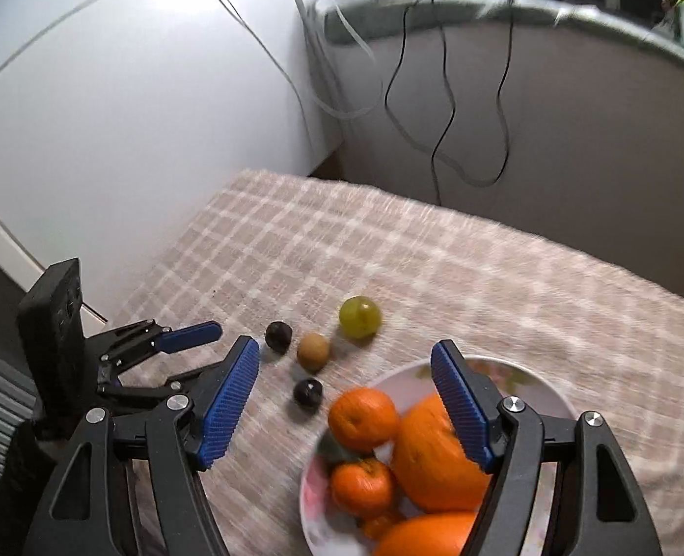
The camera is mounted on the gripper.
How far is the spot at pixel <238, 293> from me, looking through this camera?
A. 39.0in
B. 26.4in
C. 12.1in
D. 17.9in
C

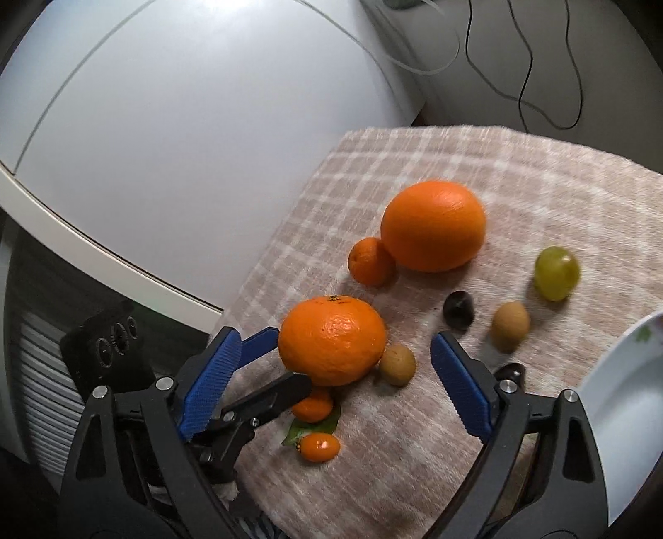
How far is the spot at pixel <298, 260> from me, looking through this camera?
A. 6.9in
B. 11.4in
B

